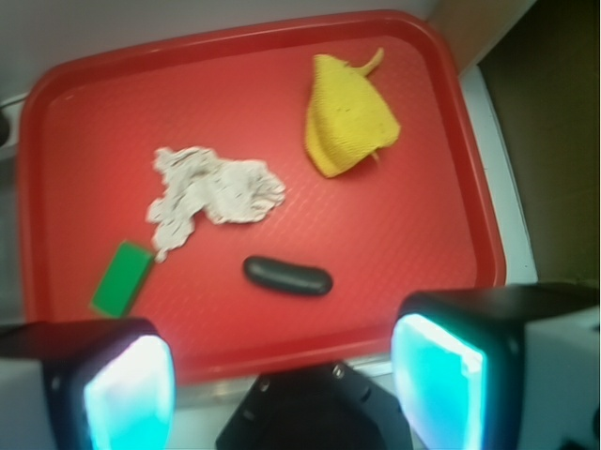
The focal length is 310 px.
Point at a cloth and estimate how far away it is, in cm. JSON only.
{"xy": [235, 191], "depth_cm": 24.9}
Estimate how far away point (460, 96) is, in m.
0.272
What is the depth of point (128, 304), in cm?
25.2
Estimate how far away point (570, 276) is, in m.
0.238
